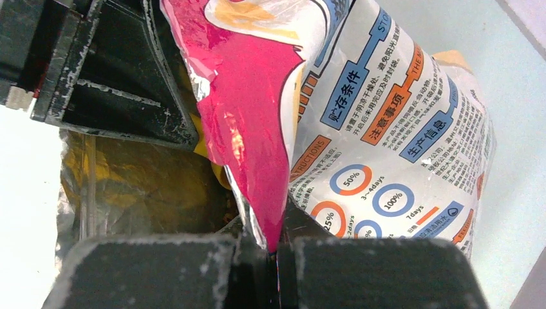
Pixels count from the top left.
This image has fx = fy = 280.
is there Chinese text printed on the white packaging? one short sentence Yes, the white packaging has Chinese text on it.
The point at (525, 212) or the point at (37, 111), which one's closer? the point at (37, 111)
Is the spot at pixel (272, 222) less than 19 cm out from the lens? yes
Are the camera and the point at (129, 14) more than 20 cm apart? no
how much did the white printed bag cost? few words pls Can't tell from the photo.
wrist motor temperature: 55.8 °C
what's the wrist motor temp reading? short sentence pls The wrist motor temperature reads 55.8 °C.
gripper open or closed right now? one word Closed
